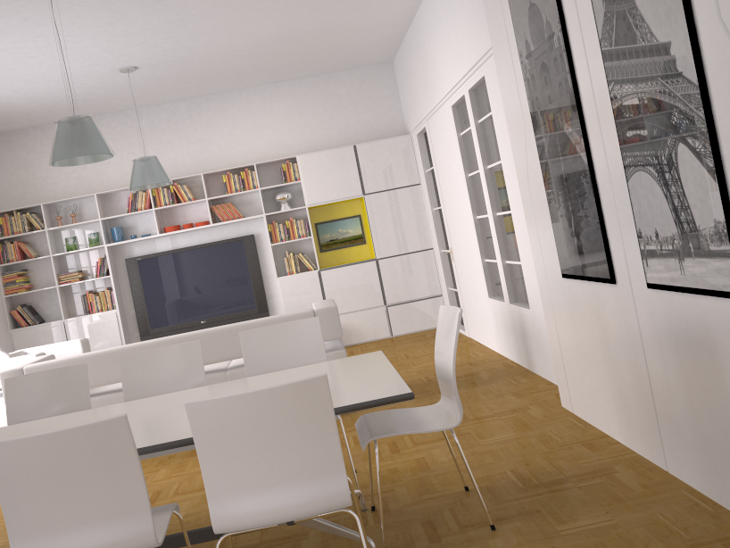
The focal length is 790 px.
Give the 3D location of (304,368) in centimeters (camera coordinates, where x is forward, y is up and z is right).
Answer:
(414, -49, -31)

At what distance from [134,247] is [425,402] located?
17.6 feet

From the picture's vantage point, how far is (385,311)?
32.8 feet

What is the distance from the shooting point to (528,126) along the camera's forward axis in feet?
15.5

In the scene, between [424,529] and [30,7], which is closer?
[424,529]

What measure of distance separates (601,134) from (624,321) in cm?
92

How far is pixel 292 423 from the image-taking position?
262 centimetres

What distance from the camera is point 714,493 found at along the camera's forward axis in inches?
131

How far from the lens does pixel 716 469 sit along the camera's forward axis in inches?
128

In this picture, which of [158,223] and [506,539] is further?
[158,223]

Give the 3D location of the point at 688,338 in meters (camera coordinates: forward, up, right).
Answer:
(3.25, -0.26, 1.31)

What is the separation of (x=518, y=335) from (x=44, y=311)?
20.6 ft

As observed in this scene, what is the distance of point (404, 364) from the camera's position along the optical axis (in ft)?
26.0

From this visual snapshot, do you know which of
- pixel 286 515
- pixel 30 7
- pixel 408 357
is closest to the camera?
pixel 286 515

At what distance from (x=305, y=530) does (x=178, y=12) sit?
4.59 meters

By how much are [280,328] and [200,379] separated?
541 millimetres

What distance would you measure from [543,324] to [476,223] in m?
1.82

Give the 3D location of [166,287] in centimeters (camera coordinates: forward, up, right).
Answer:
(1000, -18, -252)

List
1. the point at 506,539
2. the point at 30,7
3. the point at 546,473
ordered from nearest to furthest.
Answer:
the point at 506,539 < the point at 546,473 < the point at 30,7

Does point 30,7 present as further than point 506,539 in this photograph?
Yes

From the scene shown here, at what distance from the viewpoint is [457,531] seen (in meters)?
3.52

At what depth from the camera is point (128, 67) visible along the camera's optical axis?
799cm

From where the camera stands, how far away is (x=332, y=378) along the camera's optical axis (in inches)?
144
